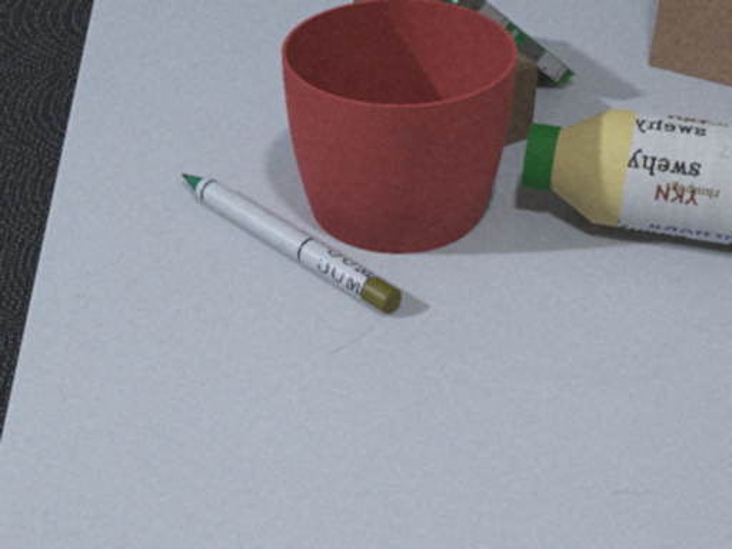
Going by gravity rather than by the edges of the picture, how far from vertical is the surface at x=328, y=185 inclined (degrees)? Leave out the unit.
8
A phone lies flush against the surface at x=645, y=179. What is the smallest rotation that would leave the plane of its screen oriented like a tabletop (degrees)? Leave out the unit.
65
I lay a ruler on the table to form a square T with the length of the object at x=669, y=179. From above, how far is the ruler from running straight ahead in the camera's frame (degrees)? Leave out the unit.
16
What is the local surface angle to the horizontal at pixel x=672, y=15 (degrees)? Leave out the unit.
90
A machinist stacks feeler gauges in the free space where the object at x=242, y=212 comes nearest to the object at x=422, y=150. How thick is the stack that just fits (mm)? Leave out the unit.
12
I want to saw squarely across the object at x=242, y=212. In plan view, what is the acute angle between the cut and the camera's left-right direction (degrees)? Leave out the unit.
45
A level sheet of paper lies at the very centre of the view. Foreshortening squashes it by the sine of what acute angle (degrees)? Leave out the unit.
39
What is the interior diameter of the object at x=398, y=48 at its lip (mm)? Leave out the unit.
97
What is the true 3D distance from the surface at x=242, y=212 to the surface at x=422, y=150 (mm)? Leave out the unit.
97
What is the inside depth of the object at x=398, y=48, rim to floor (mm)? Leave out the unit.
77
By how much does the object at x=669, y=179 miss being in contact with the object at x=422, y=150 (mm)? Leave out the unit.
10
